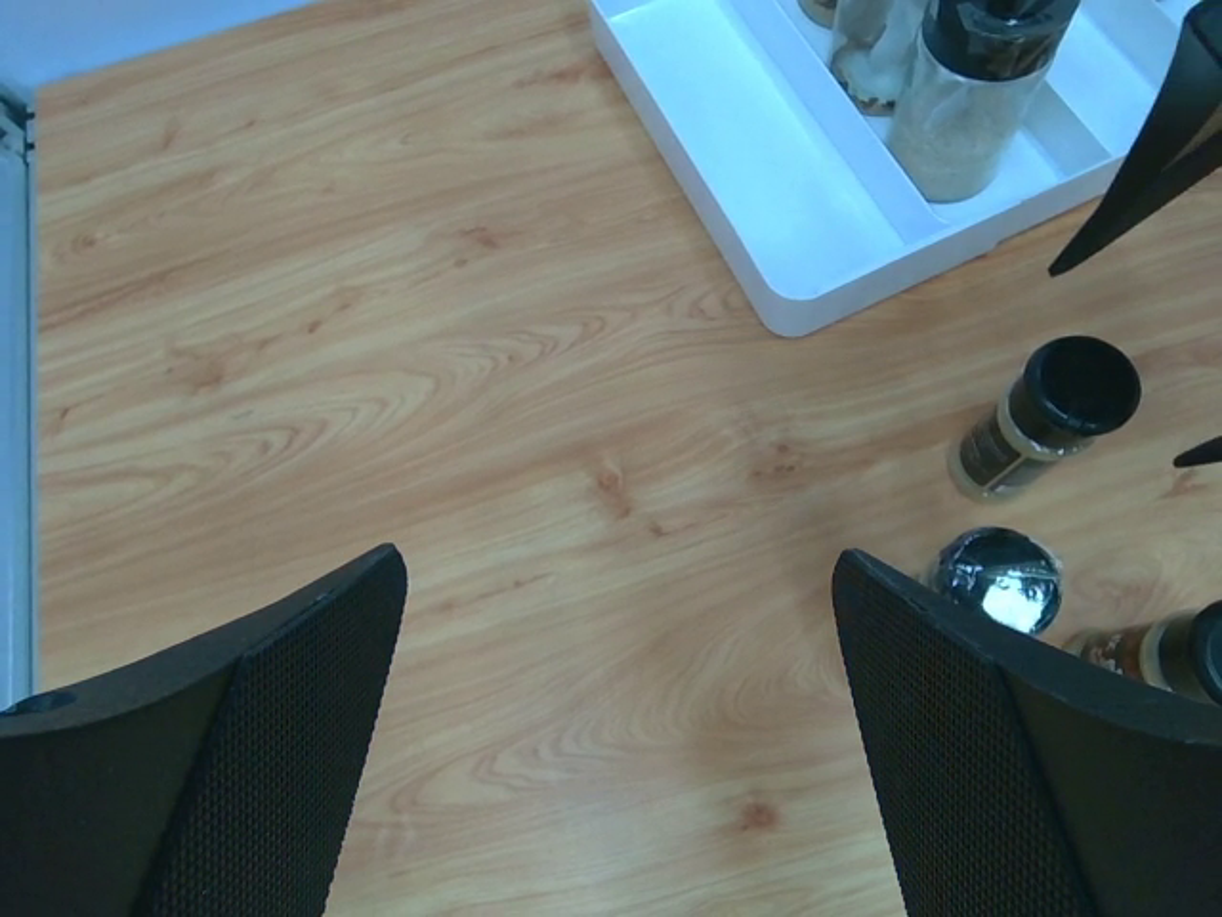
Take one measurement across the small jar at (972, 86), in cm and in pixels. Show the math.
Real span ≈ 6.1 cm
Opposite edges: (914, 60), (1026, 110)
Span in pixels = √((1026 - 914)² + (110 - 60)²) = 123 px
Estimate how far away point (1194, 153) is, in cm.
22.3
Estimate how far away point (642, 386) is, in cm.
41.0
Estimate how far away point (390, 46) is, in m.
0.51
